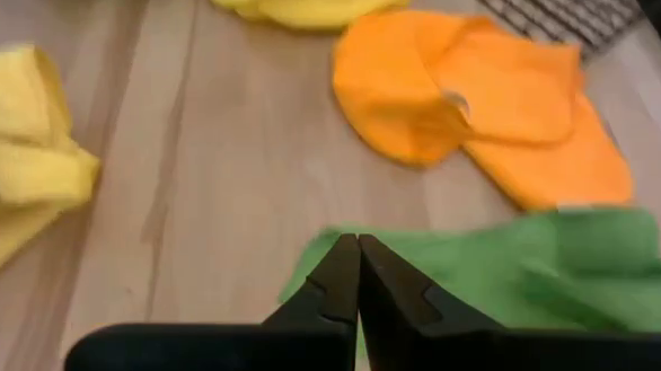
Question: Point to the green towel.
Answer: (504, 274)

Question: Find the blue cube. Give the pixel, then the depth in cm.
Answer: Can't see any blue cube

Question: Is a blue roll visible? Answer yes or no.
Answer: No

